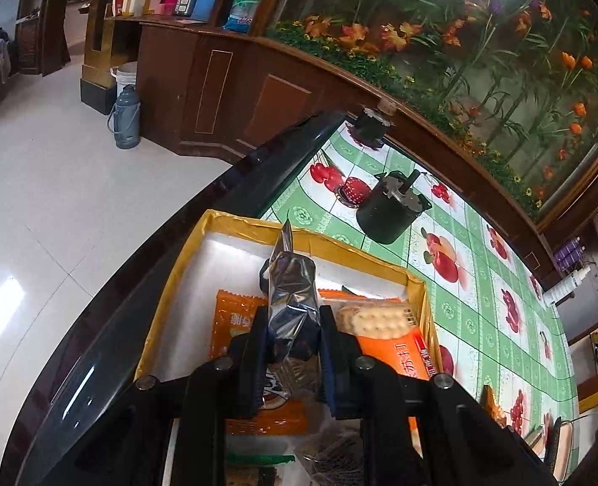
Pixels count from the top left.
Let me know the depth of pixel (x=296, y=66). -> 37.8 inches
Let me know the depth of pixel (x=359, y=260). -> 7.4 inches
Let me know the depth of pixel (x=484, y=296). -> 12.5 inches
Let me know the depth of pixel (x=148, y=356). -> 3.9 inches
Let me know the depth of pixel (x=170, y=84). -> 39.5 inches
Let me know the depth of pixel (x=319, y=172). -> 12.3 inches
